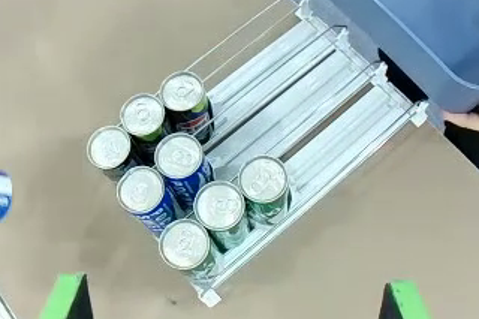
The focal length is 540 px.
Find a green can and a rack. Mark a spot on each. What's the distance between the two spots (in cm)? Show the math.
Green can: pixel (262, 178), depth ≈ 55.1 cm
Rack: pixel (298, 98), depth ≈ 72.7 cm
Offset in the image plane ≈ 11.4 cm
Depth offset = 72.7 - 55.1 = 17.6 cm
Total distance = √(offset in the image plane² + depth offset²) = √(11.4² + 17.6²) = 21.0 cm
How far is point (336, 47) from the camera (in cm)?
74.9
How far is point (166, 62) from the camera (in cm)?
77.9
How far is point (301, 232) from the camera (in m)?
0.67
